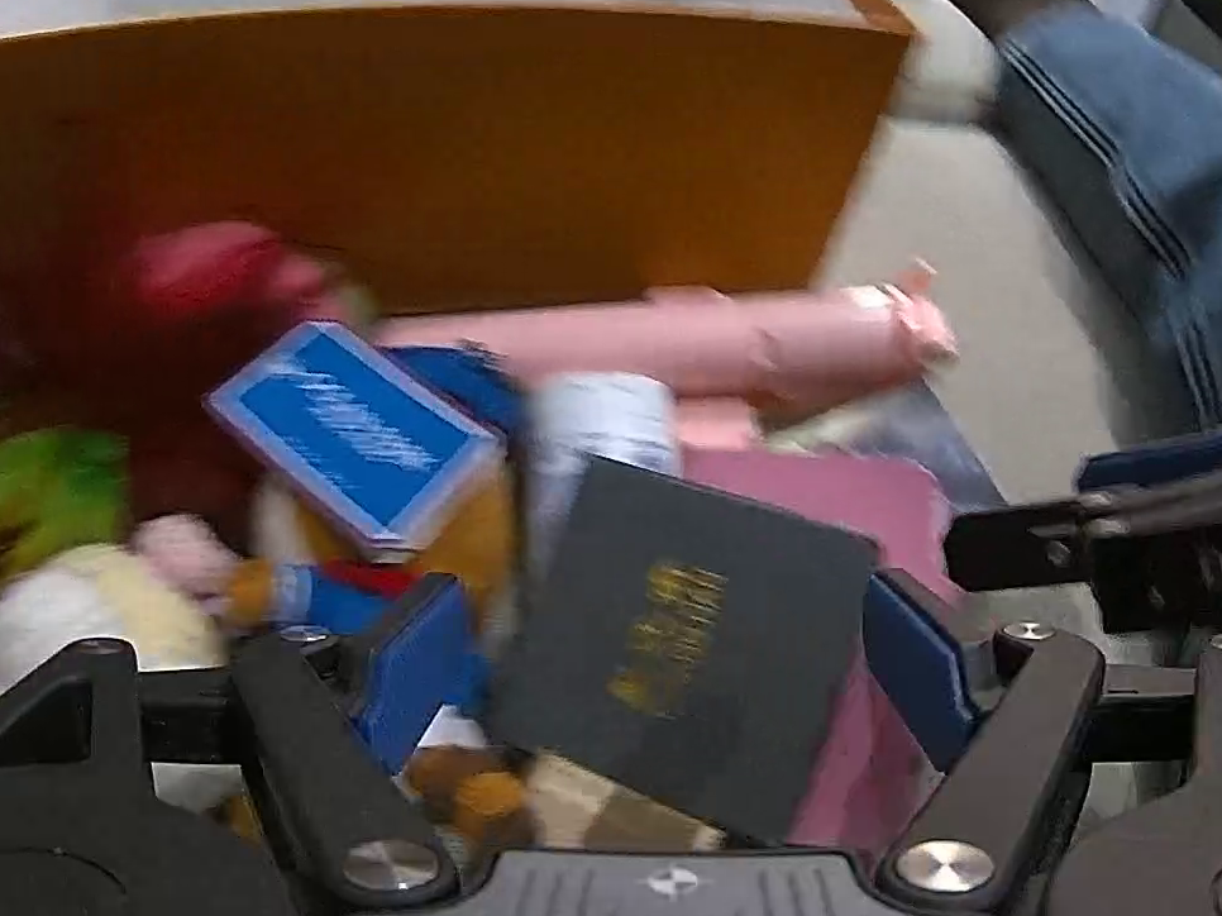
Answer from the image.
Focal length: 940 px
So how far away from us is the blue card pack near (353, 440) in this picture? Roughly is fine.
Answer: 203 millimeters
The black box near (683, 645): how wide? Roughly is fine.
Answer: 72 millimeters
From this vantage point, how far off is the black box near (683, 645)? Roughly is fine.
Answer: 200 millimeters
